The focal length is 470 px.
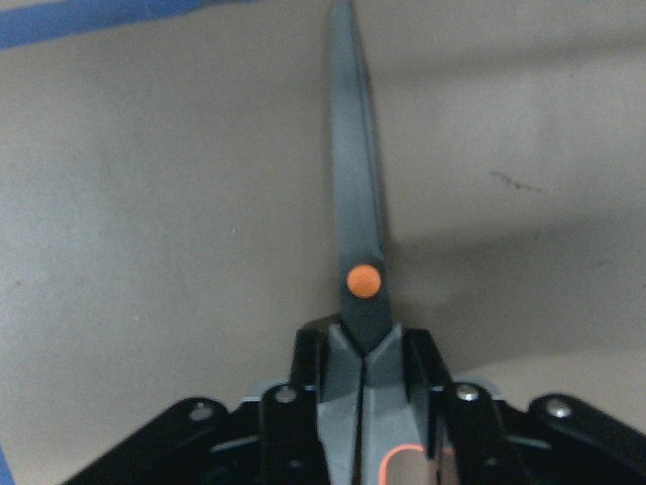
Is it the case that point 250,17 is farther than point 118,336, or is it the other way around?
point 118,336

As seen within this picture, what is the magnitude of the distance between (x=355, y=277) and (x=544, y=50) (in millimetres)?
86

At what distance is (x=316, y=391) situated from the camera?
0.119 m

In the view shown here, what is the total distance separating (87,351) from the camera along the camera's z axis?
0.156m

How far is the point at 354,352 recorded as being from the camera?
0.144 metres

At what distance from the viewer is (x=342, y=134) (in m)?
0.140

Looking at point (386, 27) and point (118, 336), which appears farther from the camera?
point (118, 336)

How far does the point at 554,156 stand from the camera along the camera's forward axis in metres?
0.143

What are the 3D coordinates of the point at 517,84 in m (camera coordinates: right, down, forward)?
(0.055, -0.046, 0.138)

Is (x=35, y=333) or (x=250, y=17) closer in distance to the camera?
(x=250, y=17)

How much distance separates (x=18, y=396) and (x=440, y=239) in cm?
15.1

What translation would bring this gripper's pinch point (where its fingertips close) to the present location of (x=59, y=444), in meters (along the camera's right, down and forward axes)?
(-0.106, 0.032, 0.004)

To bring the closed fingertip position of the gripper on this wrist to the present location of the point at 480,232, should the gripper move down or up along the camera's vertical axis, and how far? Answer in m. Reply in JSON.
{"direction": "up", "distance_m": 0.041}

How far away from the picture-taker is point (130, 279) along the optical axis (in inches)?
5.94

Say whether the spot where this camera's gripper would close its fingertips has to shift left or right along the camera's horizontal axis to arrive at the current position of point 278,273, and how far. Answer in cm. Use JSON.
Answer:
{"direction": "left", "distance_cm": 2.8}

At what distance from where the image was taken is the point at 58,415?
0.161 metres

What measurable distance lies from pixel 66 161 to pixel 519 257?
143 millimetres

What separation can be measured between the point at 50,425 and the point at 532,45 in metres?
0.197

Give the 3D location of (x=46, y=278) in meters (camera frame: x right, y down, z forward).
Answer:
(-0.091, 0.012, 0.151)

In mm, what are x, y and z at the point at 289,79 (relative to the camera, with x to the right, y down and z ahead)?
(-12, -47, 138)

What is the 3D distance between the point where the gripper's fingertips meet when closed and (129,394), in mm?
81

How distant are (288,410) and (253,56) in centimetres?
9.7

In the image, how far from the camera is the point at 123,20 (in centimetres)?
13.4

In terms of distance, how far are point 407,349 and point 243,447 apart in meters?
0.064

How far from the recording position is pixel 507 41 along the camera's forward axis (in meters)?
0.136
